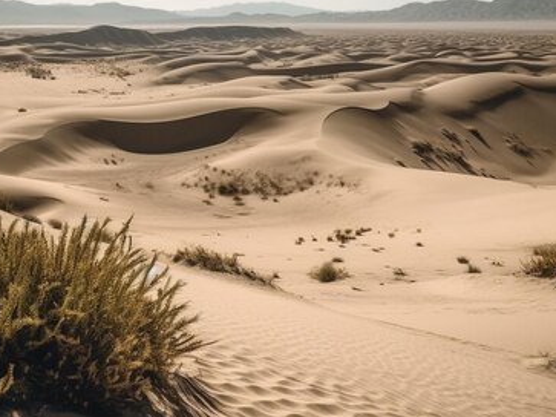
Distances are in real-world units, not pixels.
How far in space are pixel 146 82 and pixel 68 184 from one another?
37355 millimetres

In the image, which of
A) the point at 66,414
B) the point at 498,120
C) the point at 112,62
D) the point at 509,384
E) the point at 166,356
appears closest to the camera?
the point at 66,414

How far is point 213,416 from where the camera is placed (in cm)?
358

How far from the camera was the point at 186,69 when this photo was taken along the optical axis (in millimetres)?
59665

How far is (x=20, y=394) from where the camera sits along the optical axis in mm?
2961

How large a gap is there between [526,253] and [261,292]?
20.7ft

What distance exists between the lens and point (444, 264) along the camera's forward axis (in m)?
12.9

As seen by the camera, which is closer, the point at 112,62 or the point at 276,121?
the point at 276,121

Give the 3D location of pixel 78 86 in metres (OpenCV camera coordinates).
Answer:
(-17.53, -10.72, 51.24)

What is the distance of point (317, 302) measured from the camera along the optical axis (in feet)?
32.7

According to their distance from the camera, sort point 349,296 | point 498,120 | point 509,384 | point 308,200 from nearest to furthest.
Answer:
point 509,384 < point 349,296 < point 308,200 < point 498,120

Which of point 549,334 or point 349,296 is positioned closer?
point 549,334

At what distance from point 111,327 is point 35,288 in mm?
559

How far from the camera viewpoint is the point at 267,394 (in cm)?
415

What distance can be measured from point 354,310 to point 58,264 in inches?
267

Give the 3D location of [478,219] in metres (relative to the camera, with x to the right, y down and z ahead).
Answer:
(5.36, 0.31, 16.43)

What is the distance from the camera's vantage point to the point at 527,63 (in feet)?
217

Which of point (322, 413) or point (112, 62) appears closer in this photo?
point (322, 413)

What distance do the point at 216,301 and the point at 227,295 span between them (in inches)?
27.5

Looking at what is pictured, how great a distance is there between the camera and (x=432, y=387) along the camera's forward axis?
563 centimetres

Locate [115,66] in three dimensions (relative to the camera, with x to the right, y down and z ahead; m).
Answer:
(-18.91, -16.50, 68.08)

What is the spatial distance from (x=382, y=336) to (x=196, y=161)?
1894 cm

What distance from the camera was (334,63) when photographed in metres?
67.8
